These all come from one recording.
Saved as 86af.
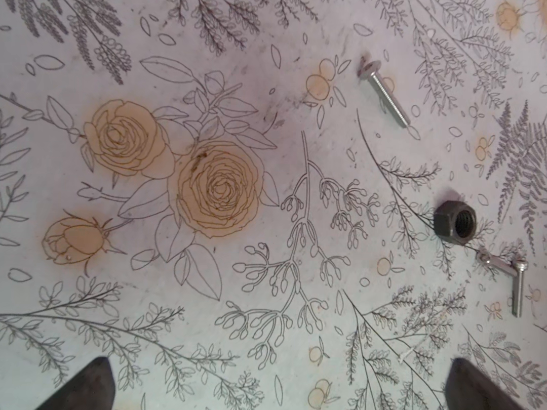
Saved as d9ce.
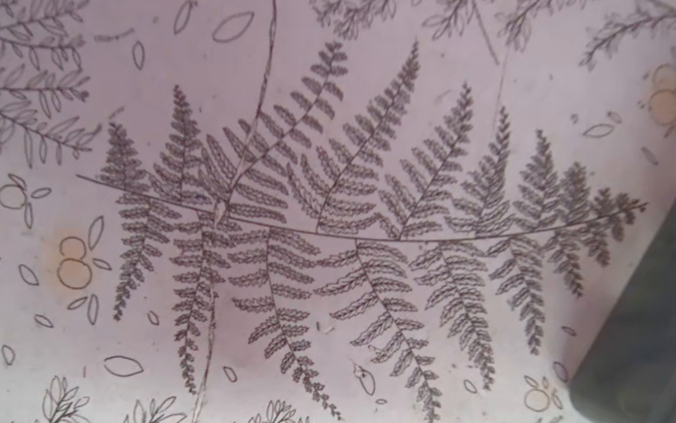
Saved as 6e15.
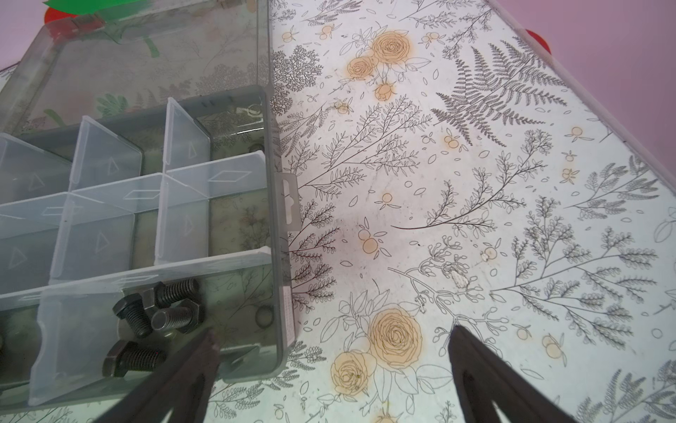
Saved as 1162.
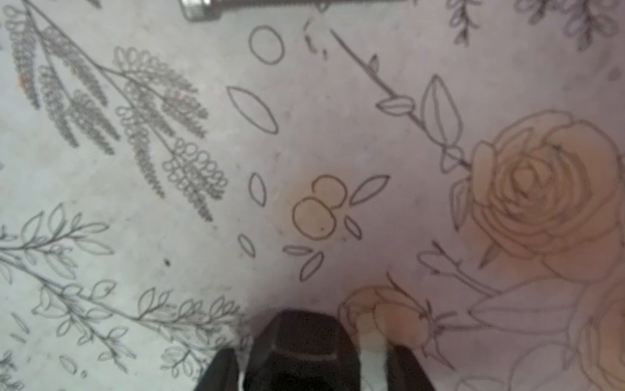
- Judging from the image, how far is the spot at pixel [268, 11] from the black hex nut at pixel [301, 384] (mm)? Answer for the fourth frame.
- Around 67 mm
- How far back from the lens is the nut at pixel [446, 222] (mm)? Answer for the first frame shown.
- Around 183 mm
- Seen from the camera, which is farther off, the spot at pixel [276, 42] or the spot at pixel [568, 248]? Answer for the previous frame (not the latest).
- The spot at pixel [276, 42]
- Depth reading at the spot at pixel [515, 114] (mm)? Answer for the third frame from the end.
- Around 153 mm
